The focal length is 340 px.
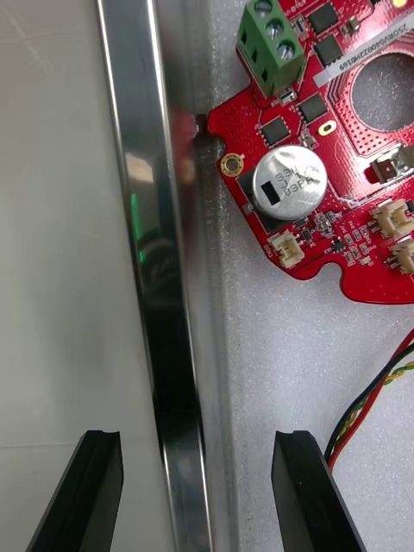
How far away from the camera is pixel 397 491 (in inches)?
4.98

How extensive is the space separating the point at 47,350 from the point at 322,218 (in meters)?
0.10

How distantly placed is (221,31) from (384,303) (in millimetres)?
83

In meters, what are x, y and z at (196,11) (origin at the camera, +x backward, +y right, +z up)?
(-0.085, -0.001, 0.067)

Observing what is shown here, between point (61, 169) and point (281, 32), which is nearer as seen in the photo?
point (281, 32)

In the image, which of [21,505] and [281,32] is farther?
[21,505]

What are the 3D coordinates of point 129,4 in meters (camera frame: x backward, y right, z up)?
(-0.063, -0.013, 0.051)

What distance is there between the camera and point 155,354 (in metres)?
0.08

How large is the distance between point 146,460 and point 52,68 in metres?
0.14

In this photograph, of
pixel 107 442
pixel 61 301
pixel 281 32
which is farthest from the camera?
pixel 61 301

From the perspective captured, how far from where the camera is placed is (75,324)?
0.381 feet

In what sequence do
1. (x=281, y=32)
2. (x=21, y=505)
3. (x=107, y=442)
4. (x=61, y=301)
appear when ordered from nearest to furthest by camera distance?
1. (x=281, y=32)
2. (x=107, y=442)
3. (x=61, y=301)
4. (x=21, y=505)

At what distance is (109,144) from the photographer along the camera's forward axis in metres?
0.10

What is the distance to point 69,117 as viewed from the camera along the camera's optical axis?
98 millimetres

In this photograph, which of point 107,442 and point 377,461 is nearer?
point 107,442

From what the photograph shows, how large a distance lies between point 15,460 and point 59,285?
7.7 cm

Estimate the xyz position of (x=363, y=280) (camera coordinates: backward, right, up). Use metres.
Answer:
(-0.091, 0.044, -0.001)

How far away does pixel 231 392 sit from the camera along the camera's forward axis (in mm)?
116

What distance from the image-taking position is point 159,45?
0.07 meters

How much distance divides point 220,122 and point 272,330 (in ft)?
0.21

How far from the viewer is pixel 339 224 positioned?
0.292 feet

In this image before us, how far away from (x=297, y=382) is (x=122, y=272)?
69 millimetres

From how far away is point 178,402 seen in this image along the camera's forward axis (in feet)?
0.28
